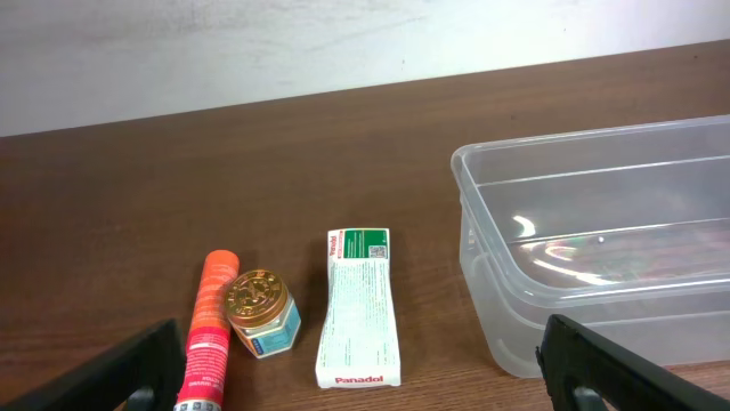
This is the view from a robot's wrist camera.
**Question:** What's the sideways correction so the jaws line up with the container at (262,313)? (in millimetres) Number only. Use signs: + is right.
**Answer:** -64

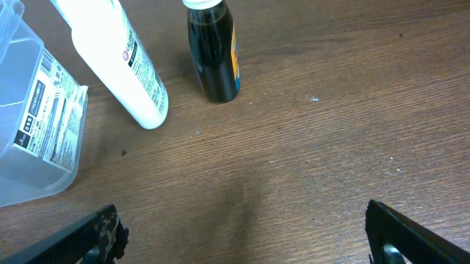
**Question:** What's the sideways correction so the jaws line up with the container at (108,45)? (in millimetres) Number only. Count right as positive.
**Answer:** -77

